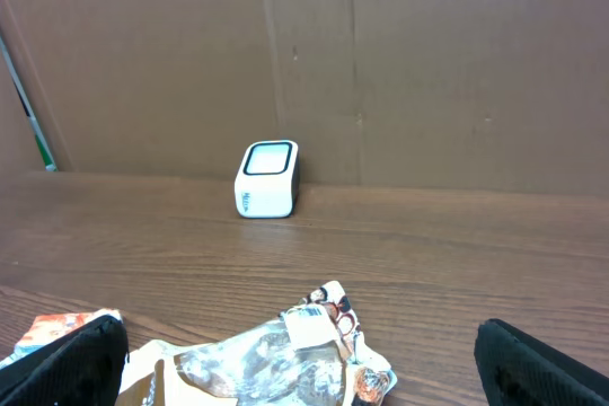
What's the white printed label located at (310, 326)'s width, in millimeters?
36 mm.

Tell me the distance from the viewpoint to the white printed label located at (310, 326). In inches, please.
12.2 in.

